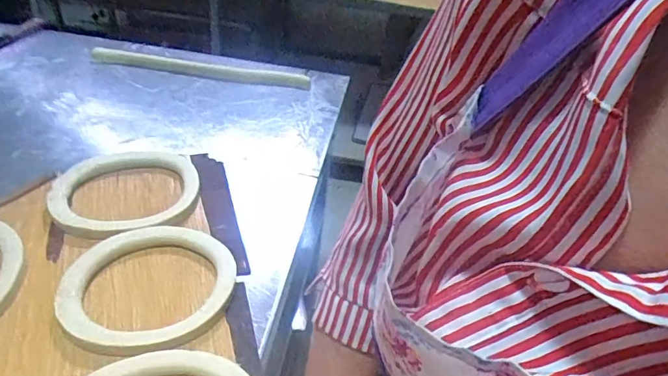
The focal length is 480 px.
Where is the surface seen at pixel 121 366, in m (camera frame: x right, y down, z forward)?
(-0.208, 0.175, 0.474)

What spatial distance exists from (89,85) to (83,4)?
5.657 ft

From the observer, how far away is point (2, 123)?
2.719ft

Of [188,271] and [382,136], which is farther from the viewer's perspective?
[188,271]

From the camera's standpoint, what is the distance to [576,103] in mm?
185

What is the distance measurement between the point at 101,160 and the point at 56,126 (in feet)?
0.58

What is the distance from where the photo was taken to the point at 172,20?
2059 millimetres

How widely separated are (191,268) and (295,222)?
47.9 centimetres

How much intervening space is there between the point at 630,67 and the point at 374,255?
0.728 feet

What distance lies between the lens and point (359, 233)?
0.35m

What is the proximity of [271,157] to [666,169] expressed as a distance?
83.2 cm

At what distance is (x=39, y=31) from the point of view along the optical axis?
3.616 ft

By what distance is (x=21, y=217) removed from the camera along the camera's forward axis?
659 millimetres

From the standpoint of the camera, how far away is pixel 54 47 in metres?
1.04

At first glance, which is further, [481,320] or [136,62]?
[136,62]

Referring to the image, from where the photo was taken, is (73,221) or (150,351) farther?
(73,221)

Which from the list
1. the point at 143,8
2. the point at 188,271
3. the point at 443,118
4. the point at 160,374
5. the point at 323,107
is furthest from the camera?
the point at 143,8

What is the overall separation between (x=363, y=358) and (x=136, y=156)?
54.3cm

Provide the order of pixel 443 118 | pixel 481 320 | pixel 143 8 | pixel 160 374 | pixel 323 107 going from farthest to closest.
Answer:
pixel 143 8, pixel 323 107, pixel 160 374, pixel 443 118, pixel 481 320

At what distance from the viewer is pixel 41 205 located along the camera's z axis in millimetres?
666

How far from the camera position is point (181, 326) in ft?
1.70

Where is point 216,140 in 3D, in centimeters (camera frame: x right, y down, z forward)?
(-21.9, -8.9, 90.3)

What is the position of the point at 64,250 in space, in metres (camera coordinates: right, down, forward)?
(-0.341, 0.078, 0.611)
